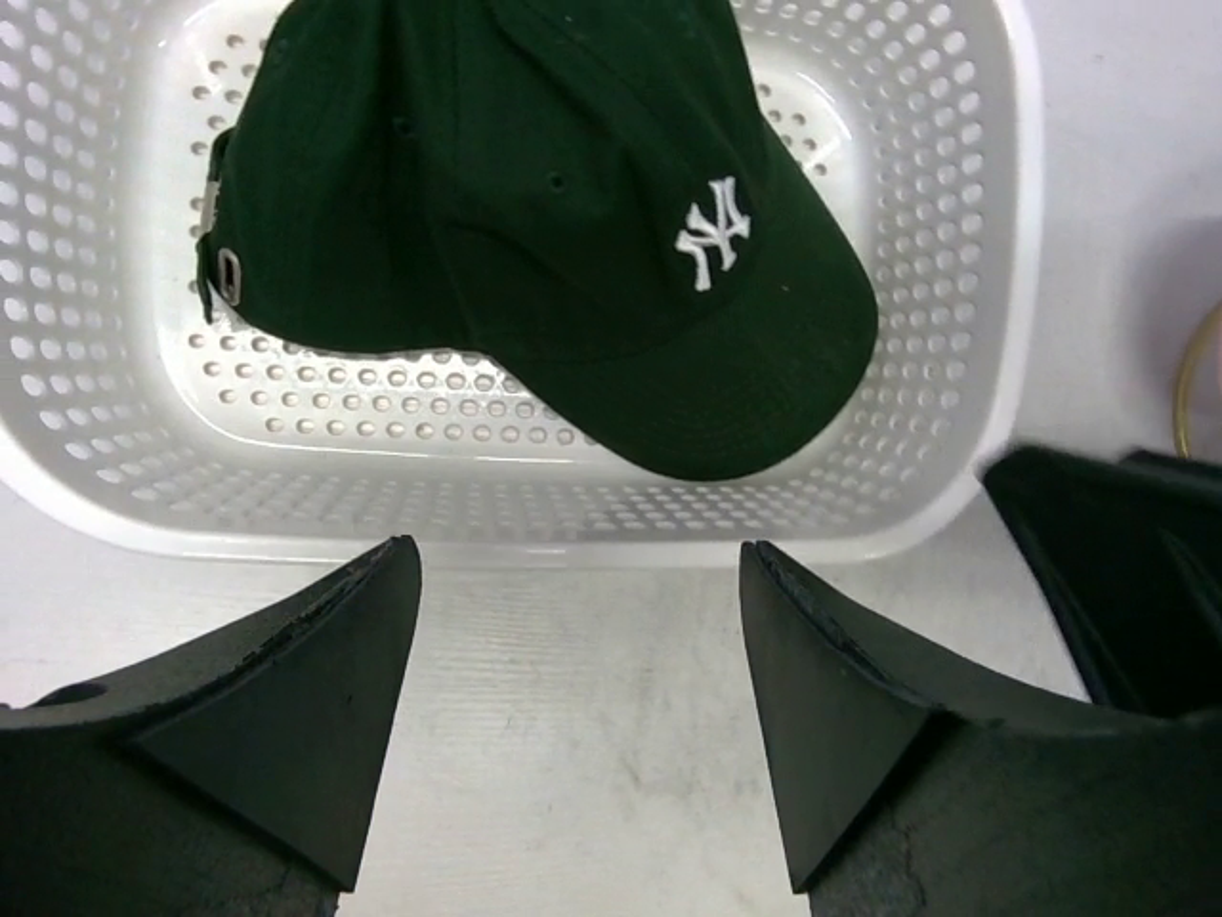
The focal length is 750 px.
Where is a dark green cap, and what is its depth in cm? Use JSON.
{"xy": [548, 186], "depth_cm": 22.5}
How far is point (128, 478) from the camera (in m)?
0.242
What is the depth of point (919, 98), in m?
0.310
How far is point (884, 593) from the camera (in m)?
0.369
